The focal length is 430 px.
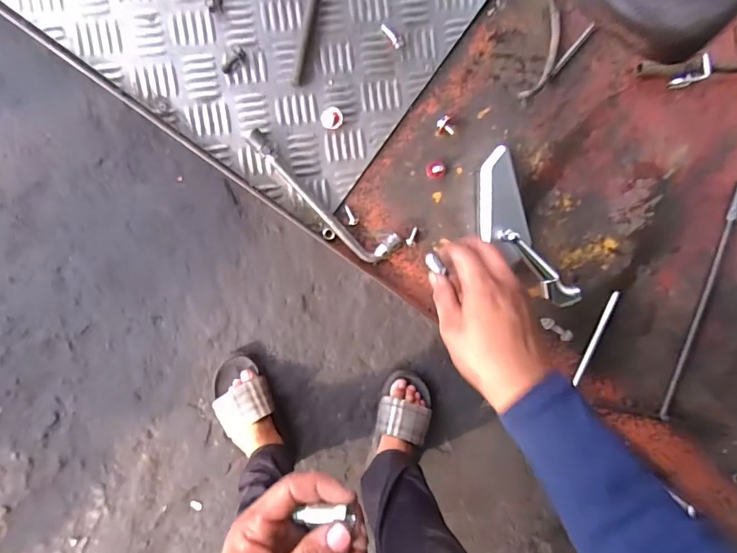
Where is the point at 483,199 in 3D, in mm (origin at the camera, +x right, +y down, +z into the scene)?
(116, -80, 453)

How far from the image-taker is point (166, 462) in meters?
0.845

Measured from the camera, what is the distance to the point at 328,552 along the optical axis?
25.1 cm

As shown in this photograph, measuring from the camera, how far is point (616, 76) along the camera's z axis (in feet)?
1.579

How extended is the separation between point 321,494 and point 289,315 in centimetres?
61.0

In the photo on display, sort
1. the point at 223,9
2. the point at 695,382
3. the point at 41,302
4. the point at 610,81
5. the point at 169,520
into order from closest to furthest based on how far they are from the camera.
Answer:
the point at 223,9, the point at 610,81, the point at 695,382, the point at 41,302, the point at 169,520

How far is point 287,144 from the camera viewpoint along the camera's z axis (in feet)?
1.371

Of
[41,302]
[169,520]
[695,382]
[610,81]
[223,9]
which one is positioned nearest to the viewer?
[223,9]

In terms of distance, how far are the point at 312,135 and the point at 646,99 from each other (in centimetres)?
36.4

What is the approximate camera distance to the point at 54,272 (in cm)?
75.2

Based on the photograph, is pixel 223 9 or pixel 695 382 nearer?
pixel 223 9

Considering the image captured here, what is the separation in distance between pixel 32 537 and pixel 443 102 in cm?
110.8

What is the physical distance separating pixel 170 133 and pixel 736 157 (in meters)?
0.608

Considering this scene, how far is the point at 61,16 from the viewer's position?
361 mm

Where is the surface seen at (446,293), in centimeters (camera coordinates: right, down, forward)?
(6.6, 1.5, 37.9)

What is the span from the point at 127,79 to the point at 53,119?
0.505 m

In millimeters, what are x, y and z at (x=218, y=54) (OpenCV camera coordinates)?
(-143, -211, 393)

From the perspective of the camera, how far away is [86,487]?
818 mm

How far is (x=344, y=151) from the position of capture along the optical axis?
1.409 ft

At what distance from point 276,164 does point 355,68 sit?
0.407 ft

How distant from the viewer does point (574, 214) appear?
491 millimetres

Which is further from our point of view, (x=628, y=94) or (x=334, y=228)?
(x=628, y=94)

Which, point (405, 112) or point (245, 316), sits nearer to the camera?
point (405, 112)
